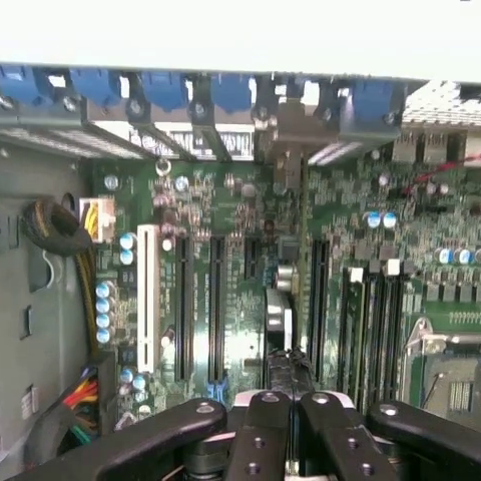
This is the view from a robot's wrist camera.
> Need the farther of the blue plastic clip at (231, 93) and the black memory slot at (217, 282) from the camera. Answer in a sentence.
The black memory slot is deeper.
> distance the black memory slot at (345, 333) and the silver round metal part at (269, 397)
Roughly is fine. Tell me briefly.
About 14 cm.
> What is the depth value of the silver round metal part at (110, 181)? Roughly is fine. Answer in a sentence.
The depth is 23 cm.
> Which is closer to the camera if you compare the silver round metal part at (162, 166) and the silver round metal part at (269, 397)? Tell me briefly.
the silver round metal part at (269, 397)
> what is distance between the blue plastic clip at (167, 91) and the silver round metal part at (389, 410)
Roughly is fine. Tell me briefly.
Around 11 cm, point to point.
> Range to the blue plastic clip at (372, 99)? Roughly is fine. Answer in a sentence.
The blue plastic clip at (372, 99) sits about 12 cm away.
